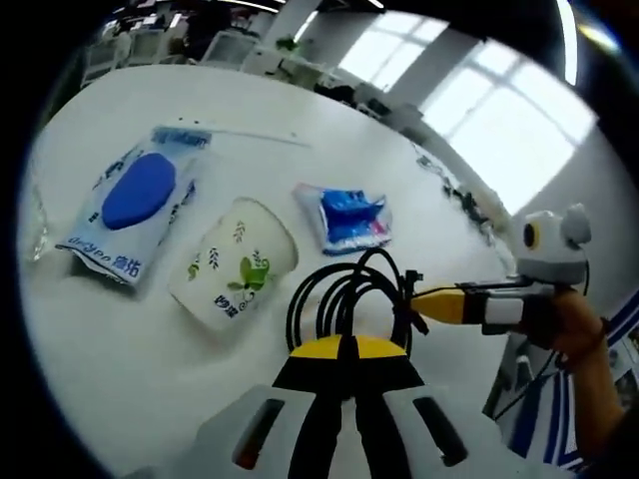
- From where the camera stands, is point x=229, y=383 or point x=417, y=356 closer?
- point x=229, y=383
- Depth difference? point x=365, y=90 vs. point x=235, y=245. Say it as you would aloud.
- two hundred twelve centimetres
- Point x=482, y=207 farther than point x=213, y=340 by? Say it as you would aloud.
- one hundred one centimetres
